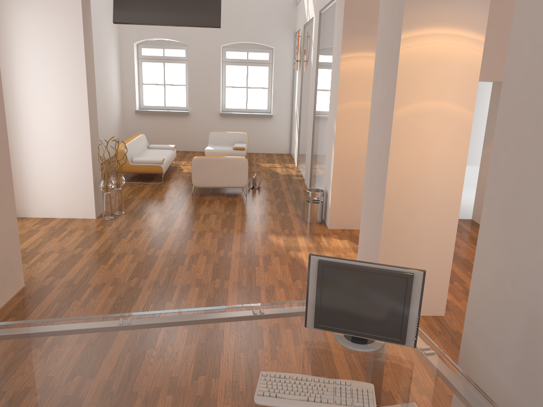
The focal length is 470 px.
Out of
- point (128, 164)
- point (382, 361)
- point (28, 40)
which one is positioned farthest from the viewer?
point (128, 164)

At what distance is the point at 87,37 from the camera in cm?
592

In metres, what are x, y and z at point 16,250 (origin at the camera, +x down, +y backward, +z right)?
(0.42, -4.19, -2.28)

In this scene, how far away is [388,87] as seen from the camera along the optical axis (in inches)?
148

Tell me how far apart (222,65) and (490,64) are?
751cm

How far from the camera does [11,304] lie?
401 centimetres

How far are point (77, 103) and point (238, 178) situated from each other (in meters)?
2.72

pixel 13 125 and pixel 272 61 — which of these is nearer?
pixel 13 125

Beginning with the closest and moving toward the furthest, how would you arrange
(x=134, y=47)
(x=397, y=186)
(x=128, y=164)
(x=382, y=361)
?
(x=382, y=361), (x=397, y=186), (x=128, y=164), (x=134, y=47)

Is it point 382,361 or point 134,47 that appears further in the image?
point 134,47

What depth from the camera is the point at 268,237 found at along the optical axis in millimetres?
5894

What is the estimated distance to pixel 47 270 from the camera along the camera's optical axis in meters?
4.71

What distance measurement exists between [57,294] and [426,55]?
3690 millimetres

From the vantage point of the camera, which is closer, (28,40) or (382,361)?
(382,361)

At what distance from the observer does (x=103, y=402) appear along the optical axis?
178cm

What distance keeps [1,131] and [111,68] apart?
745 centimetres

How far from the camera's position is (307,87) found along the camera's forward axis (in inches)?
356

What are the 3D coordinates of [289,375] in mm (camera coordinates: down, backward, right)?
(707, -1926, 73)

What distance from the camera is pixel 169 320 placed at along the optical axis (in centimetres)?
238

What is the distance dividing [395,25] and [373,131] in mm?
927

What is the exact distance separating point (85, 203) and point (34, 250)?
1250 millimetres

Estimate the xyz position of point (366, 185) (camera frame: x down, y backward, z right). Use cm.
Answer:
(-17, -436, 88)

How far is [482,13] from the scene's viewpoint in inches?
135
